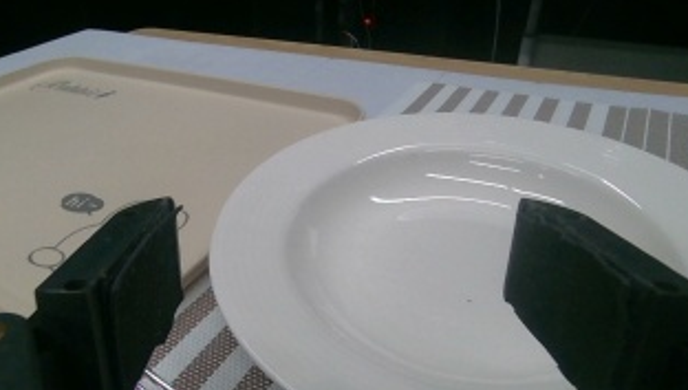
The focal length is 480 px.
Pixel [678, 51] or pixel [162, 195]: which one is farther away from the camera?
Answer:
pixel [678, 51]
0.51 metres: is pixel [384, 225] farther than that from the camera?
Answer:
no
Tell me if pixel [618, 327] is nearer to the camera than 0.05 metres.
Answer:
no
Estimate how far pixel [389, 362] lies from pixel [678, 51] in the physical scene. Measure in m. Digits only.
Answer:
1.640
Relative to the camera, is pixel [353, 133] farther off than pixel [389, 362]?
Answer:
yes
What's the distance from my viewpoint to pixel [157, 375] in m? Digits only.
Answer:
0.175
